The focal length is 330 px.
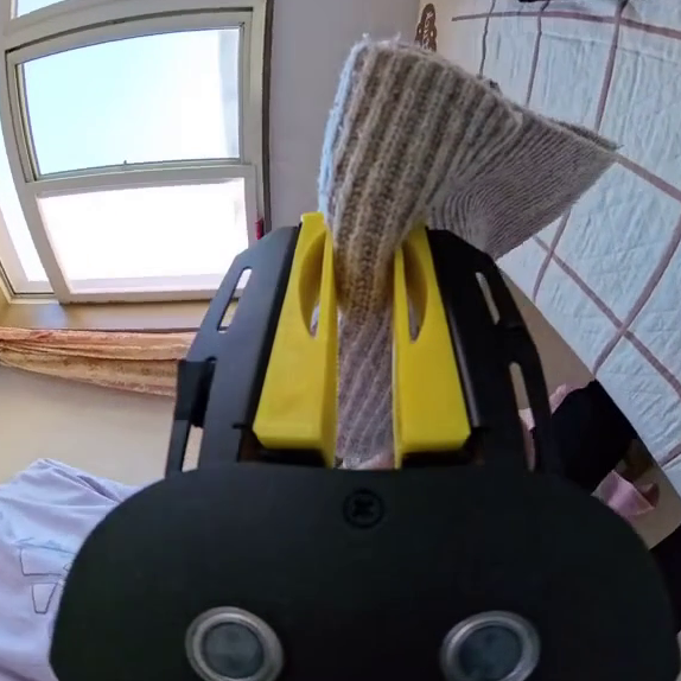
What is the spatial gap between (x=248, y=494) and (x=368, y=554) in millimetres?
22

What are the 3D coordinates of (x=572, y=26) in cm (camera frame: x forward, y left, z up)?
(23.1, -30.5, 39.5)

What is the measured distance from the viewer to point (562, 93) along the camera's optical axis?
297 millimetres

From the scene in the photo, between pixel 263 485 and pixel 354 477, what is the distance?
0.01 metres

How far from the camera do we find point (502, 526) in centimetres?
4.8

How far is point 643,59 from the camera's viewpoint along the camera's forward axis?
0.17 m

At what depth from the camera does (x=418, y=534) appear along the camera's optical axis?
1.95 inches

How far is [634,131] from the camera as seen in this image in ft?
0.72

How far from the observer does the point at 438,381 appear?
72 mm

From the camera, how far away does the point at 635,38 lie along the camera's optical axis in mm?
161

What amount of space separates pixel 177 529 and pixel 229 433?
0.02 metres

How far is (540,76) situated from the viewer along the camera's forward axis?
0.32m

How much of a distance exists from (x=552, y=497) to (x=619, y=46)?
0.46 meters

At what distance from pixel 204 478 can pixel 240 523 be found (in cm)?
1.1

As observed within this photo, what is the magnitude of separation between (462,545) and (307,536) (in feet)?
0.08

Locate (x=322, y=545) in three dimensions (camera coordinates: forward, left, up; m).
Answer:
(0.050, 0.003, -0.033)

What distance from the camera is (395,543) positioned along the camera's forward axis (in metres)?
0.05

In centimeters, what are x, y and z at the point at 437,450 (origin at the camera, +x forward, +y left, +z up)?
(6.6, -1.9, -2.3)
